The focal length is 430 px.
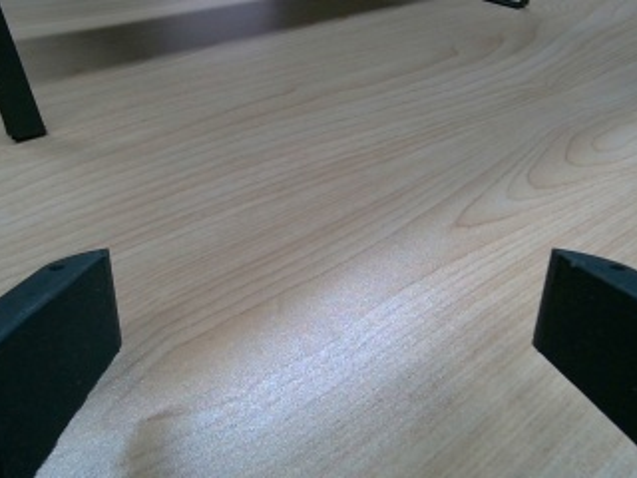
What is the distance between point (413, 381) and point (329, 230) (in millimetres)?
83

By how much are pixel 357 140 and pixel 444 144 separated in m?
0.055

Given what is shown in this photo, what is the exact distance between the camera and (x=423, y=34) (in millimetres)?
436

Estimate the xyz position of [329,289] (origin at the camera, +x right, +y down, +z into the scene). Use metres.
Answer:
(0.004, 0.021, 0.184)

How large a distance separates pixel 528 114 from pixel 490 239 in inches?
6.06

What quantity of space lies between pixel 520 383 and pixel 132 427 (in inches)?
5.30

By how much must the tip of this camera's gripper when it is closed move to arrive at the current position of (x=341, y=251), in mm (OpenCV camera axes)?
(10, -2, 88)

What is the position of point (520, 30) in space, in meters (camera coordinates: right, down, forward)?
(0.208, -0.215, 0.463)

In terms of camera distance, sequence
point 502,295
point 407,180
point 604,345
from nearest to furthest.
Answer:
point 604,345 < point 502,295 < point 407,180

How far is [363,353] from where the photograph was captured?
16.3 cm

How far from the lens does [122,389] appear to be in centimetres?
14.3

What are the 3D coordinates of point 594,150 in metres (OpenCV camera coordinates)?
(0.175, -0.057, 0.290)

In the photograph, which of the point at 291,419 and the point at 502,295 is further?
the point at 502,295

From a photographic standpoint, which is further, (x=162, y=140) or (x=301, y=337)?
(x=162, y=140)

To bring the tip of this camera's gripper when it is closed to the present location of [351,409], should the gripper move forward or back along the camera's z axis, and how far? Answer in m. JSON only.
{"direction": "forward", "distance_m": 0.033}

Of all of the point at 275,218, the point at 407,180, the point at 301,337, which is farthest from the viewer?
the point at 407,180

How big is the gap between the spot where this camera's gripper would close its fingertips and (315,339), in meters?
0.060

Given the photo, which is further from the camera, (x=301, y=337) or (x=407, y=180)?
(x=407, y=180)

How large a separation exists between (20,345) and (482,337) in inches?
6.22

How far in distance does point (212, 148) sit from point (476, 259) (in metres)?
0.161

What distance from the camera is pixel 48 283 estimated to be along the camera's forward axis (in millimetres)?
72

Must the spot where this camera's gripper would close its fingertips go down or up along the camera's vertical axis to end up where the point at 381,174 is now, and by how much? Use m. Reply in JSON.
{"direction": "up", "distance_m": 0.045}

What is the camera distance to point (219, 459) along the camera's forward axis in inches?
5.13

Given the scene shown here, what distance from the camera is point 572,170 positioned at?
0.887 ft

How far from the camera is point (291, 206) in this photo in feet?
0.732

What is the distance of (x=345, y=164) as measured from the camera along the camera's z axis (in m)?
0.256

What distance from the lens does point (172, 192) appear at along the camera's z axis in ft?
0.736
